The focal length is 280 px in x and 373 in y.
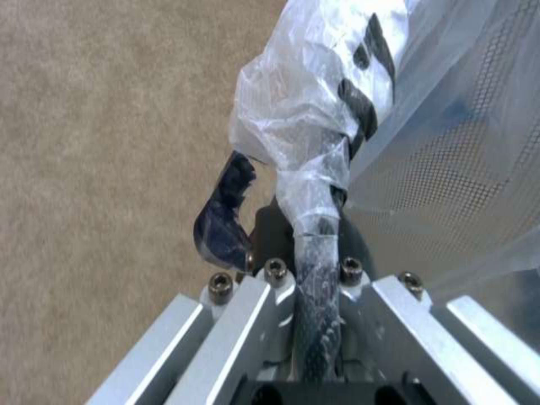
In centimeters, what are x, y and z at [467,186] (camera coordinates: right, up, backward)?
(14.8, 1.0, -20.3)

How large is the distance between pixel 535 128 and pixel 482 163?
32 millimetres

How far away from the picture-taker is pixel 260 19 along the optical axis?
0.664 meters

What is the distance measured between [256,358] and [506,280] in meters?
0.215

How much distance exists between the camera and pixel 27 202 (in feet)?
1.348

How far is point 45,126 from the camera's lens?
452 mm

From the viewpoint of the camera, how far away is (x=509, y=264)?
0.196 metres

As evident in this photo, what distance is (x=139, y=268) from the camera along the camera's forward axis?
16.70 inches

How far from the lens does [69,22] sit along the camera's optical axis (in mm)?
525

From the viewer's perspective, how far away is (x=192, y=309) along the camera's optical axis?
0.082 meters

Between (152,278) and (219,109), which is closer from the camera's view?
(152,278)

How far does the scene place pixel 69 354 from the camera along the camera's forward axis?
36.6 centimetres

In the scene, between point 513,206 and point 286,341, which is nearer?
point 286,341

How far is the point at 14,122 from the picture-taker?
44.1cm

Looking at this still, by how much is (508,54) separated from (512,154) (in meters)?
0.049

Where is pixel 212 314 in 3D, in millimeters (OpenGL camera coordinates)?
(-18, -27, -89)

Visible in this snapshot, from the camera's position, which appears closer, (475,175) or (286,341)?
(286,341)

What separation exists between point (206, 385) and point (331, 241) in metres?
0.060

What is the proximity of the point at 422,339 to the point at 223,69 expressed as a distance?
588 mm

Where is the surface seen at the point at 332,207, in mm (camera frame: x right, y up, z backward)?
(25, -1, -108)

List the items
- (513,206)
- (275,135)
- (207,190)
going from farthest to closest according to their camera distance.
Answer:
(207,190) > (513,206) > (275,135)

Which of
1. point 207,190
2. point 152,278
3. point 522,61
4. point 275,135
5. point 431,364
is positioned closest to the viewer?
point 431,364

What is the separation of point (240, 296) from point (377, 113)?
81 millimetres
